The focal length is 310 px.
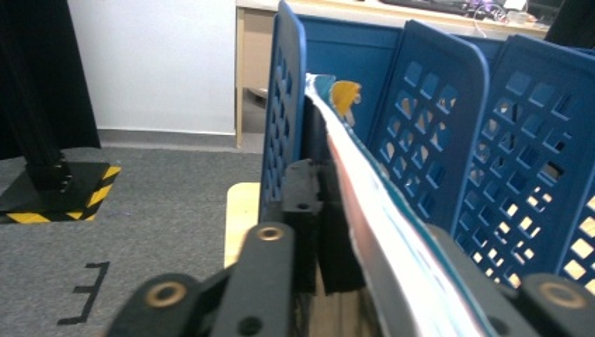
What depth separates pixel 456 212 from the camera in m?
0.148

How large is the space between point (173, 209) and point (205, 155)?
1.334 ft

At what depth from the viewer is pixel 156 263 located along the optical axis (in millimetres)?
1031

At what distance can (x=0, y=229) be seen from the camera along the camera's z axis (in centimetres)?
105.3

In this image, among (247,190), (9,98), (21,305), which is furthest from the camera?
(9,98)

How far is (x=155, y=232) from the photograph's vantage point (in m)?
1.136

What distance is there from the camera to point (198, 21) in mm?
1273

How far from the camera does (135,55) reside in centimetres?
131.9

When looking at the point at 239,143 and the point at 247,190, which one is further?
the point at 239,143

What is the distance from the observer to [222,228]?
1193 mm

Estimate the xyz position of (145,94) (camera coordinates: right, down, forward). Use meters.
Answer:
(-0.720, -0.348, 1.429)

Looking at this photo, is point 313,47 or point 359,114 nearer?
point 313,47

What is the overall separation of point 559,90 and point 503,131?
4.3cm

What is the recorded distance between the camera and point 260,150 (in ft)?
5.447

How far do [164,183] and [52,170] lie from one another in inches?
16.09

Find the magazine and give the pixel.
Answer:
(393, 232)

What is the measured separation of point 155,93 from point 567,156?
5.072 ft

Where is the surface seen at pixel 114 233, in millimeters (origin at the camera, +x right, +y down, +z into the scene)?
(-670, 238, 1104)
